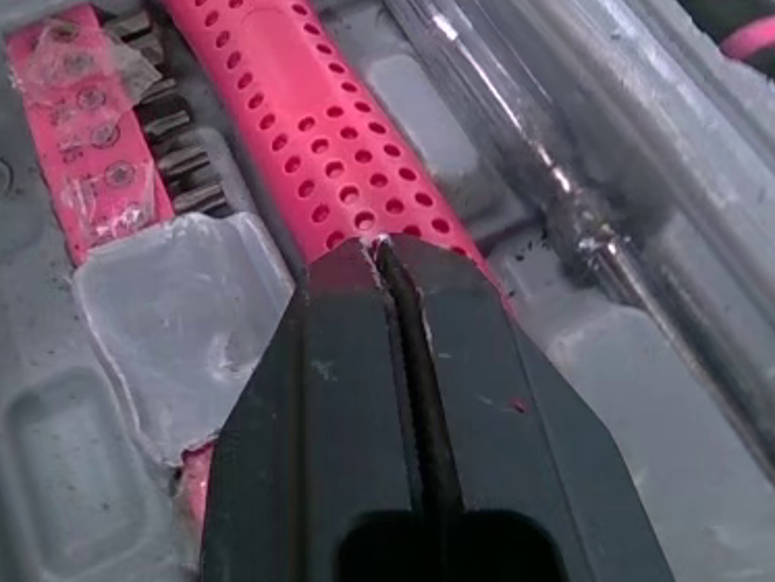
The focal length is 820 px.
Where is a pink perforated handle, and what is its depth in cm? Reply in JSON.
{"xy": [306, 125], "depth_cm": 11.9}
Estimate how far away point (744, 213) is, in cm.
10.0
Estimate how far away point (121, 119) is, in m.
0.123
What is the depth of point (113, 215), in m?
0.114
